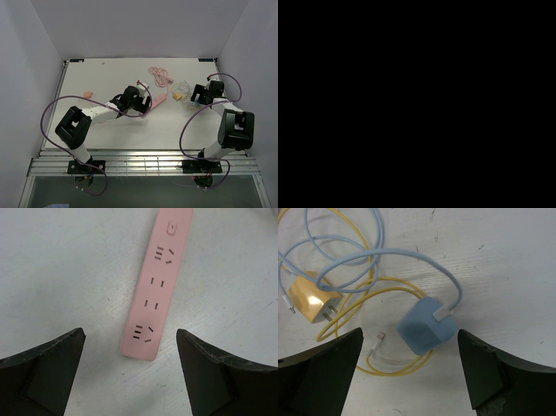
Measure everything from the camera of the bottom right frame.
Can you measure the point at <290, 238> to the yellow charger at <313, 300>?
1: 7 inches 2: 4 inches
2

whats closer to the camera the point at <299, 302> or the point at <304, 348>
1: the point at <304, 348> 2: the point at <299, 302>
2

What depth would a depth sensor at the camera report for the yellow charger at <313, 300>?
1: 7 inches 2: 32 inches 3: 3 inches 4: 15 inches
1

